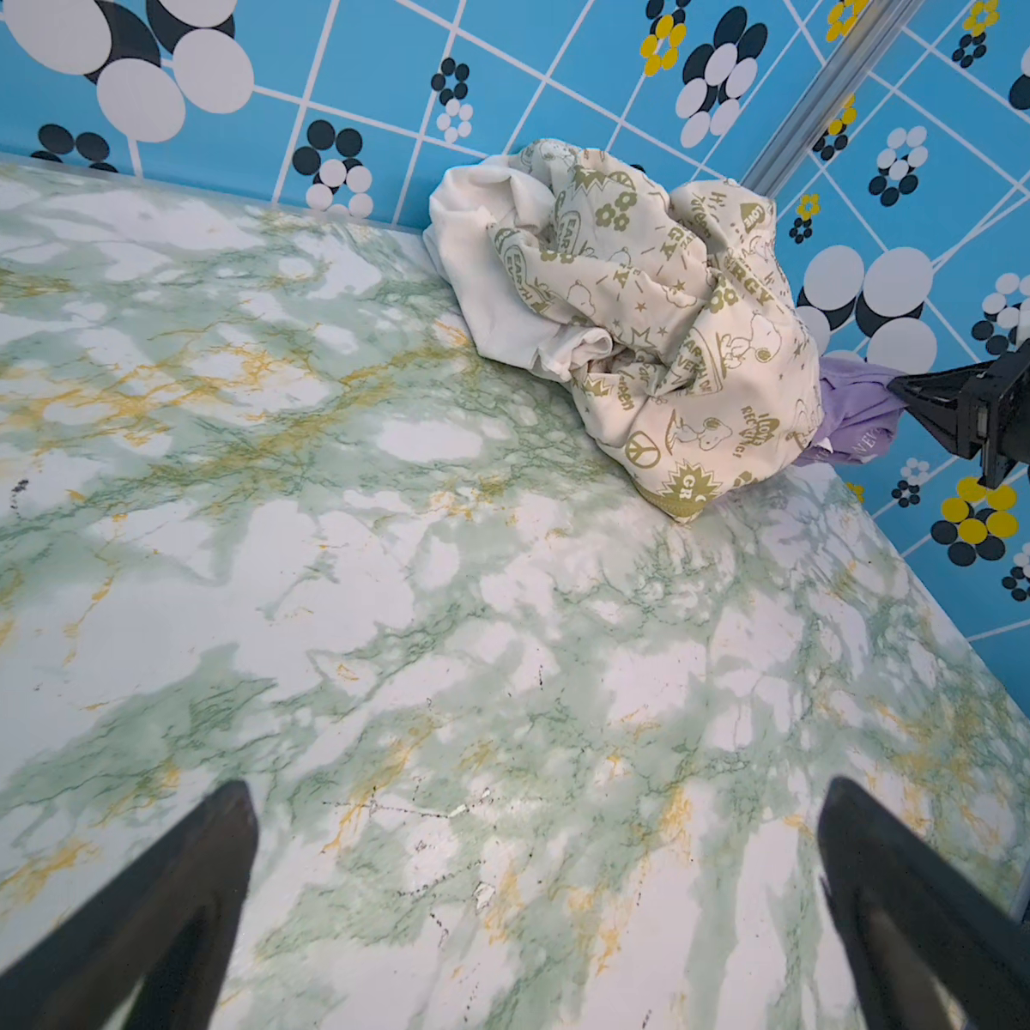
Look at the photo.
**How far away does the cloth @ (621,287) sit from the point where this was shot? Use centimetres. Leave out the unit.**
41.7

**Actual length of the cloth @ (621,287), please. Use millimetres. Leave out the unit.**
361

